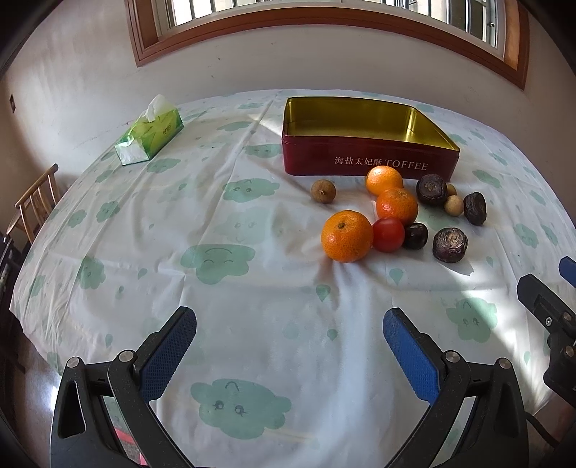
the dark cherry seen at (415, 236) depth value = 173 mm
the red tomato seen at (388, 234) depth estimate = 170 mm
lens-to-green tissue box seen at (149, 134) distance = 315 mm
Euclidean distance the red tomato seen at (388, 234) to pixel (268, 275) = 105 mm
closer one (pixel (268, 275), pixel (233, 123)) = Pixel (268, 275)
